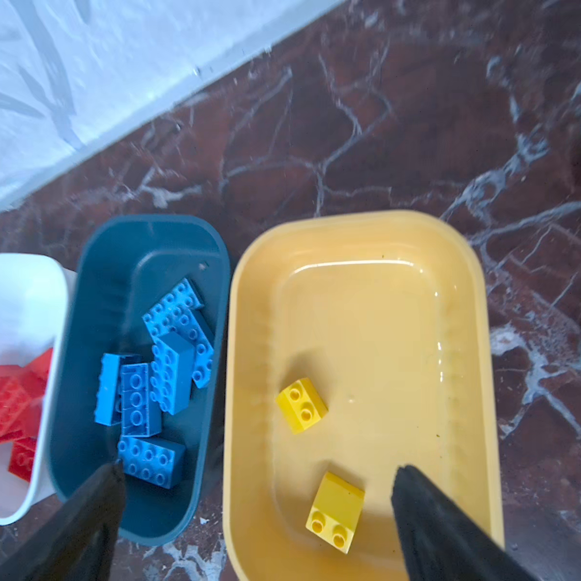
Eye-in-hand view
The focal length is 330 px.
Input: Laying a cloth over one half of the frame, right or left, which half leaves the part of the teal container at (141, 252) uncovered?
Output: right
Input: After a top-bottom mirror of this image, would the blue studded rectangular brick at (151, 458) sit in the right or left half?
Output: left
